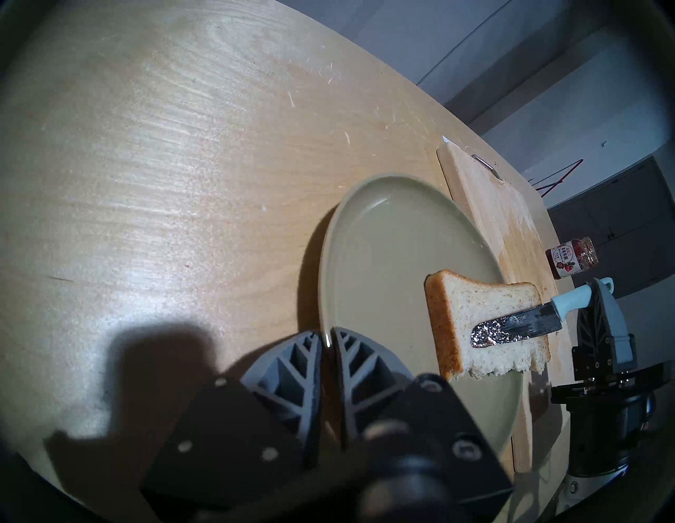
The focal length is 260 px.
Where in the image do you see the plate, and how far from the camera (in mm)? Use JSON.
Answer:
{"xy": [383, 274], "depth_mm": 158}

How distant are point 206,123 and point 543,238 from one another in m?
0.628

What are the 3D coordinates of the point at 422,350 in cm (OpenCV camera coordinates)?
(5.6, 5.6, 15.5)

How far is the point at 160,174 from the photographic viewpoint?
111 mm

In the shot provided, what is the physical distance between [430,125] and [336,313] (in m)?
0.308

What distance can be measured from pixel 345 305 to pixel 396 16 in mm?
1581

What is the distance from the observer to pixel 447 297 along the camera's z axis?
0.168 m

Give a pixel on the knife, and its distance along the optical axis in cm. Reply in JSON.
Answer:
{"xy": [529, 323], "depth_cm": 17.6}

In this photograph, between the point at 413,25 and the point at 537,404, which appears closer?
the point at 537,404

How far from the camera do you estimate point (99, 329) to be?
79 millimetres

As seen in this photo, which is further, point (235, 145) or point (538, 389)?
point (538, 389)

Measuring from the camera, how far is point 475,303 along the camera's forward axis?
6.90 inches

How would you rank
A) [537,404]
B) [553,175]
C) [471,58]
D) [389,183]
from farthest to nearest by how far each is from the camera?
[553,175], [471,58], [537,404], [389,183]

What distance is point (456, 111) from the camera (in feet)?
6.108

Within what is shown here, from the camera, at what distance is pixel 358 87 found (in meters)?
0.249

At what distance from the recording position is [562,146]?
1.956 metres

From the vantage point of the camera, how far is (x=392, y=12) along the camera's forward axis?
105.3 centimetres

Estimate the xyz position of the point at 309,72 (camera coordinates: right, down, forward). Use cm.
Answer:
(-2.0, -16.6, 21.0)

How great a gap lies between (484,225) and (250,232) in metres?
0.239

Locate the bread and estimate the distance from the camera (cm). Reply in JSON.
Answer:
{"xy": [486, 302], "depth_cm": 17.8}
